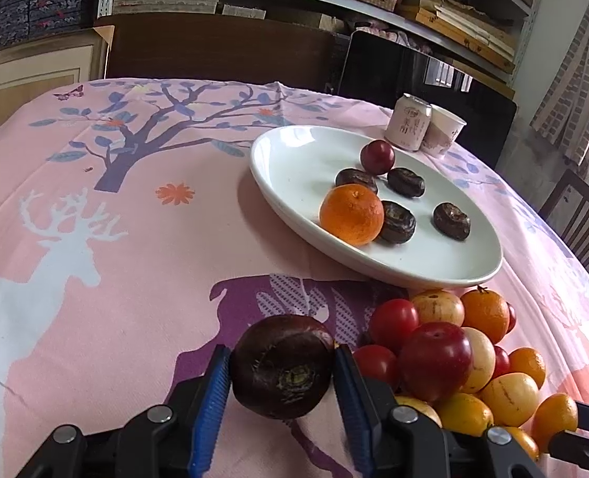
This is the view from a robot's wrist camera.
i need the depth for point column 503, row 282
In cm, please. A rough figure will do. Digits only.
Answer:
28
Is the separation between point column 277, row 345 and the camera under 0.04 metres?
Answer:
No
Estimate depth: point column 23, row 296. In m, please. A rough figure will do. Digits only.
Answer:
0.14
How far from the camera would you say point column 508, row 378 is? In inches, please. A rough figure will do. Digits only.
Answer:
6
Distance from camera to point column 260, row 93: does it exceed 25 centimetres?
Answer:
Yes
